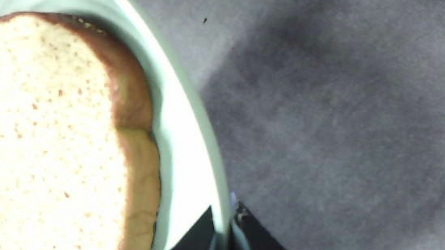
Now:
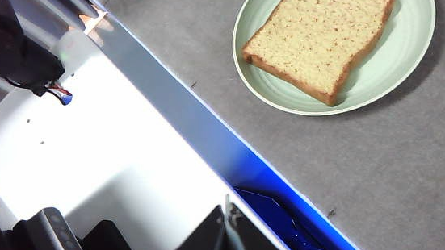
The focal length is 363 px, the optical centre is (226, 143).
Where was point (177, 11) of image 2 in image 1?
hidden
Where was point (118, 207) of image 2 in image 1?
out of view
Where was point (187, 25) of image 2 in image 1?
hidden
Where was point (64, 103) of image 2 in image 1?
hidden
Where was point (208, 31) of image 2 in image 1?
hidden
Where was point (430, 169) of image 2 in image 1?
out of view
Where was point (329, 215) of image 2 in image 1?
out of view
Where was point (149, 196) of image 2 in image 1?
out of view
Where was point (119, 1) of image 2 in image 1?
hidden
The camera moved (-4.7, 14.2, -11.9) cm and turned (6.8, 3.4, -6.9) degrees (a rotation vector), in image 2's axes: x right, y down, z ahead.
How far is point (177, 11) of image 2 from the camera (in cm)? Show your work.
Match in image 1: hidden, so can't triangulate
Depth by eye ~ 48.6 cm
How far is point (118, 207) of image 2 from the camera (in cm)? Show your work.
Match in image 1: out of view, so can't triangulate
Depth by eye ~ 42.0 cm
